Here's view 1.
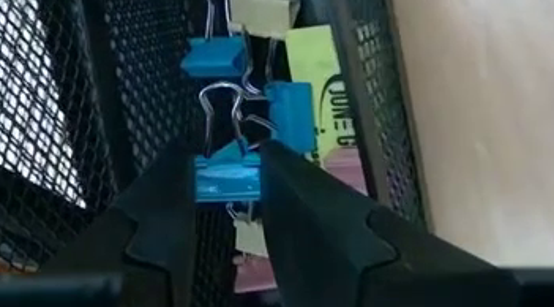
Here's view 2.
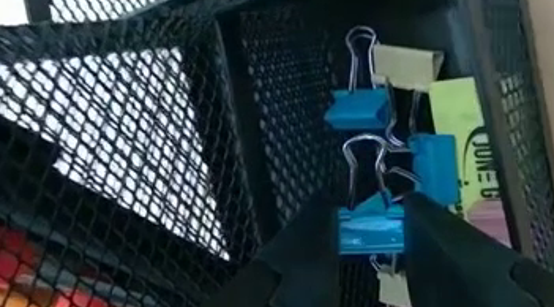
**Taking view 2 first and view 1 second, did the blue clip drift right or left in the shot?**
left

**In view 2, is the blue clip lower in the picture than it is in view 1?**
yes

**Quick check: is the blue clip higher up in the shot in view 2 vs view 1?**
no

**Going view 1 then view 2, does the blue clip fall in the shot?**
yes

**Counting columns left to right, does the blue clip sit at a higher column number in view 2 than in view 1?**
yes

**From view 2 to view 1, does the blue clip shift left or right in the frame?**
left

